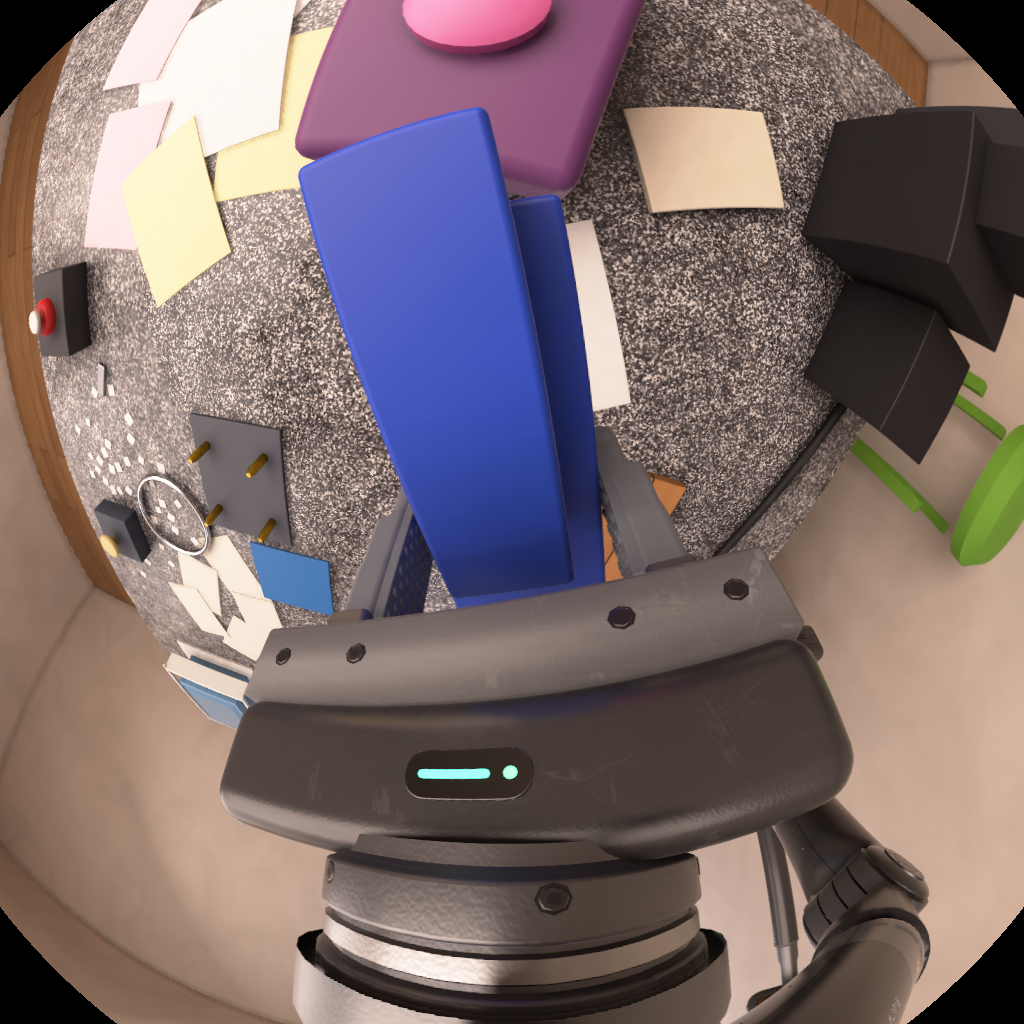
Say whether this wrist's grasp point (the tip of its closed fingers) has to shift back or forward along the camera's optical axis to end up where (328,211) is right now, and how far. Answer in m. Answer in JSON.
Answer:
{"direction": "back", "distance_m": 0.106}

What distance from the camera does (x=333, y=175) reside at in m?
0.044

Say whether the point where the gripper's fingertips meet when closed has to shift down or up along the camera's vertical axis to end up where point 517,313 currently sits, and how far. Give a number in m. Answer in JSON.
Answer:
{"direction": "up", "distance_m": 0.017}

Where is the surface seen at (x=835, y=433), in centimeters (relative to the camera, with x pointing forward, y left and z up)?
(37.0, -41.3, 10.0)

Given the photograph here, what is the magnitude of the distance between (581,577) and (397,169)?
13.3cm

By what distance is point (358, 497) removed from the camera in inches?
17.05

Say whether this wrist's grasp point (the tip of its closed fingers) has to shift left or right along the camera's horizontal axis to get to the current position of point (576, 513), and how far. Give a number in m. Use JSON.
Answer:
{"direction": "right", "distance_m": 0.021}

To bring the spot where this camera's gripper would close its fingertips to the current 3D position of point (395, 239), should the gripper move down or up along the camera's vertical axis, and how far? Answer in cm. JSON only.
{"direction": "up", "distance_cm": 2.8}

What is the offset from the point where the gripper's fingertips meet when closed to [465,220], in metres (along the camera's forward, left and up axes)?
(-0.102, 0.007, 0.030)

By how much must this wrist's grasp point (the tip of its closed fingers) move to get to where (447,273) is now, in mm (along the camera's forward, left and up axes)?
(-97, 10, 23)

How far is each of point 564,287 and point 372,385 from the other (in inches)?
1.98

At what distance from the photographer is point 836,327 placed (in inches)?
10.85

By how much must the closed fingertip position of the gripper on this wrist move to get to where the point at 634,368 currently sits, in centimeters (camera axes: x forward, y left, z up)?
(18.8, -11.7, 11.9)

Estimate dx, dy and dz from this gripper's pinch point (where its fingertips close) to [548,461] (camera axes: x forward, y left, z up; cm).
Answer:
(-7.4, -0.8, -0.7)

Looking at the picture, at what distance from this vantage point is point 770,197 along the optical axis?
0.697ft

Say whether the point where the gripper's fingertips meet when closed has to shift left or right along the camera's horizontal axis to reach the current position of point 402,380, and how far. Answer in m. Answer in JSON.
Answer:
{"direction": "left", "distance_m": 0.020}

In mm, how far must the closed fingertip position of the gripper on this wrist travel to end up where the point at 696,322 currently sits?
283

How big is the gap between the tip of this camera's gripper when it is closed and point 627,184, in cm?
28.5

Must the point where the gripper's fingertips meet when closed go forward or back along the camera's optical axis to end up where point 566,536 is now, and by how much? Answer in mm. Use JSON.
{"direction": "back", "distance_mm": 61}

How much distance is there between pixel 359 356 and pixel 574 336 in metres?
0.052
